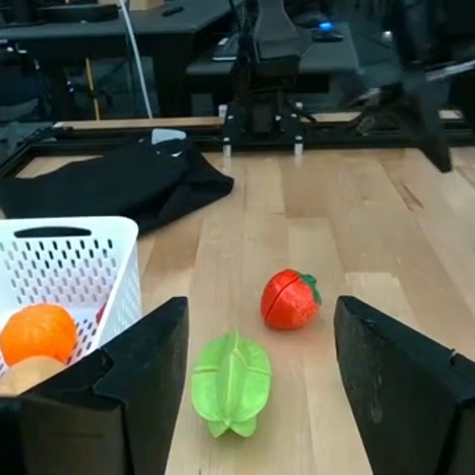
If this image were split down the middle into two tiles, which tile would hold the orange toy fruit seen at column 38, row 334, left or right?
left

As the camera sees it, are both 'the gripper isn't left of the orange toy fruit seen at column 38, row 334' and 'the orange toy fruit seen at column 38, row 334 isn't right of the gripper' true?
yes

